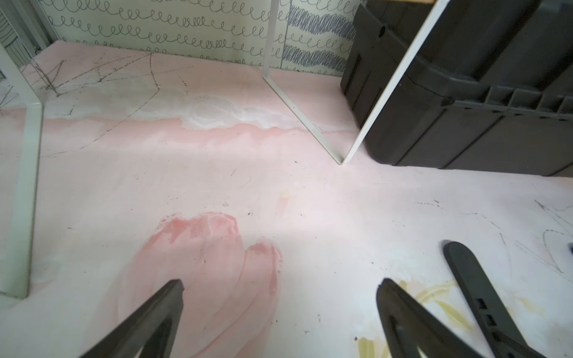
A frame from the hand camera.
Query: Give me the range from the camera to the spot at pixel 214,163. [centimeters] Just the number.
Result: 21.5
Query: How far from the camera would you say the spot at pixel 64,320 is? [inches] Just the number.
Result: 4.8
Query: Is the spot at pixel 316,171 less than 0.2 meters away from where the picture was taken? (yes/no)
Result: no
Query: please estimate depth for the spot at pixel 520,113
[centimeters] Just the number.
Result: 19.3
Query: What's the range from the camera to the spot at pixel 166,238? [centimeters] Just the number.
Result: 16.1
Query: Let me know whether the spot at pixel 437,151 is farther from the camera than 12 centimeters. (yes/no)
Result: yes
